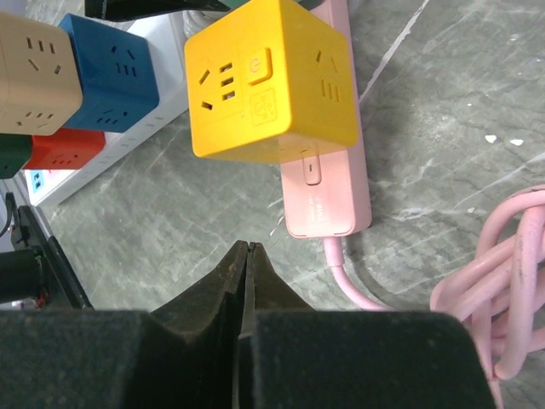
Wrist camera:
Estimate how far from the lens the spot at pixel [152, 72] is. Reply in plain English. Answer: The depth is 278 mm.
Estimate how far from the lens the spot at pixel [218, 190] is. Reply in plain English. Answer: The depth is 287 mm.
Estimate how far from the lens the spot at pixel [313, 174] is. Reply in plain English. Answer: The depth is 204 mm.
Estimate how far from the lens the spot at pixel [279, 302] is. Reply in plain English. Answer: The depth is 84 mm.
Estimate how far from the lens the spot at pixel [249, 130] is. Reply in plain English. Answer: The depth is 155 mm.
